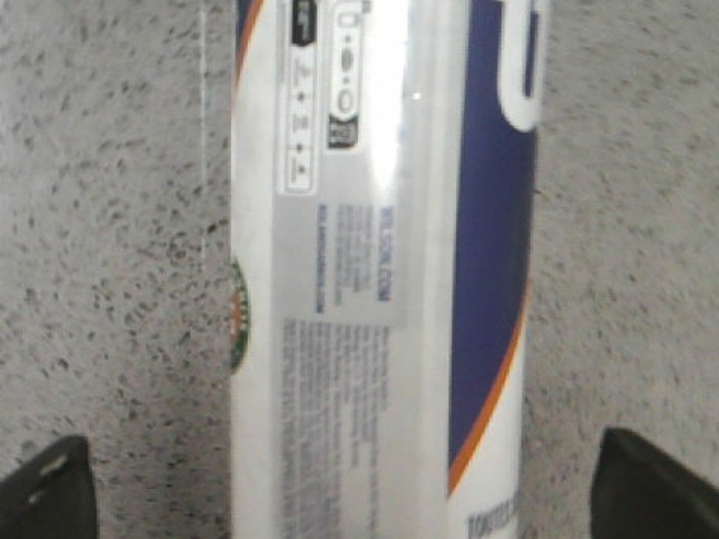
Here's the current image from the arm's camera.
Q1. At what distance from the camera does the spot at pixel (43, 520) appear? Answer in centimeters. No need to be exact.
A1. 9 cm

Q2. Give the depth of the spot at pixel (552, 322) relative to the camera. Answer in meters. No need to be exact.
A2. 0.25 m

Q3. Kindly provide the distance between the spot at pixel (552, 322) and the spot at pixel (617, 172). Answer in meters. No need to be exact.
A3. 0.05 m

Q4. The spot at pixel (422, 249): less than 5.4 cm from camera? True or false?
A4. False

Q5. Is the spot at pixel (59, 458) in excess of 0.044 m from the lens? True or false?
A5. True

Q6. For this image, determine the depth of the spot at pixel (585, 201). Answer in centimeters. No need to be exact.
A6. 25 cm

